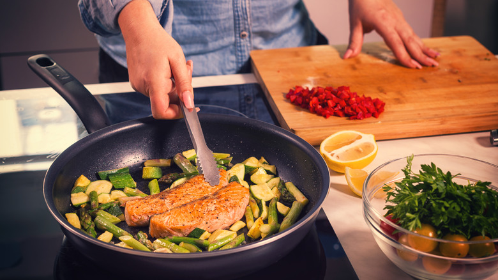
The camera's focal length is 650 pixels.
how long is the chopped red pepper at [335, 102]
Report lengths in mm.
roughly 126 mm
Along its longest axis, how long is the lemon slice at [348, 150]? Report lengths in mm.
roughly 66 mm
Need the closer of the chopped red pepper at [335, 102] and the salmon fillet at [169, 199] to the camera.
the salmon fillet
